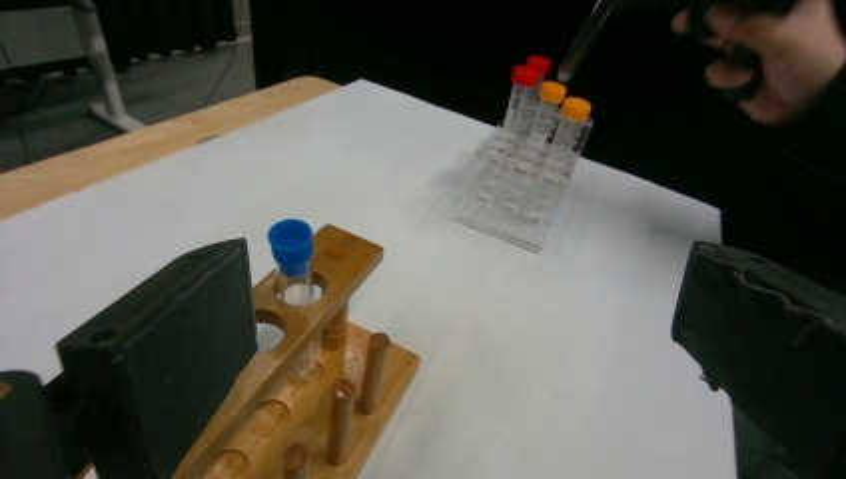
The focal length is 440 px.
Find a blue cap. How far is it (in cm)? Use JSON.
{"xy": [290, 234], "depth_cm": 16.6}
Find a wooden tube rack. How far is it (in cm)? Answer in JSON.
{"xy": [268, 428], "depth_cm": 21.2}
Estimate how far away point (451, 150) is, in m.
0.51
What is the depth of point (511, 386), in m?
0.27
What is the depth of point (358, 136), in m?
0.50
